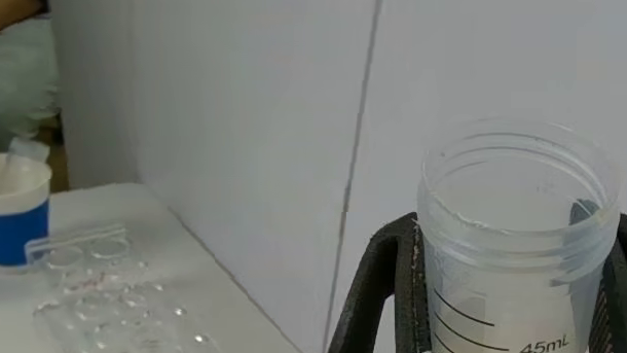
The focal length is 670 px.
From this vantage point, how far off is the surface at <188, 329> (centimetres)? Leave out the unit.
64.4
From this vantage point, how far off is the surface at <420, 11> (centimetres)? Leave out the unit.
41.6
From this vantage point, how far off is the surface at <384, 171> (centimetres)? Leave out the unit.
47.5
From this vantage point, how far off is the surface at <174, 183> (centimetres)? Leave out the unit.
80.4
